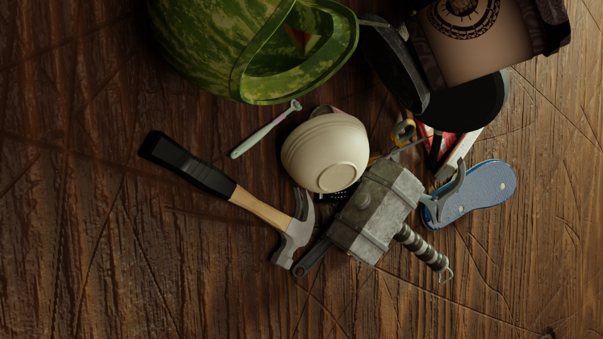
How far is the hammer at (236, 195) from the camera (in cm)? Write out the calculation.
Edge pixels: (156, 131), (300, 248)
True size across the view ≈ 28.6 cm
Apparent size = √((300 − 156)² + (248 − 131)²) = 186 px
Focal length ≈ 580 px
Distance = focal length × true size / apparent size = 580 × 28.6 / 186 = 89.2 cm
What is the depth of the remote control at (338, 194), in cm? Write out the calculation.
Edge pixels: (313, 199), (358, 185)
True size across the view ≈ 8.9 cm
Apparent size = √((358 − 313)² + (199 − 185)²) = 47 px
Distance = focal length × true size / apparent size = 580 × 8.9 / 47 = 109.8 cm
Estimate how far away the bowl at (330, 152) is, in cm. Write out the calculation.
Edge pixels: (280, 152), (369, 152)
True size across the view ≈ 14.6 cm
Apparent size = 369 − 280 = 89 px
Distance = focal length × true size / apparent size = 580 × 14.6 / 89 = 95.1 cm
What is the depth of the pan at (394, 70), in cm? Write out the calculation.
Edge pixels: (359, 18), (425, 110)
True size across the view ≈ 20.6 cm
Apparent size = √((425 − 359)² + (110 − 18)²) = 113 px
Distance = focal length × true size / apparent size = 580 × 20.6 / 113 = 105.7 cm
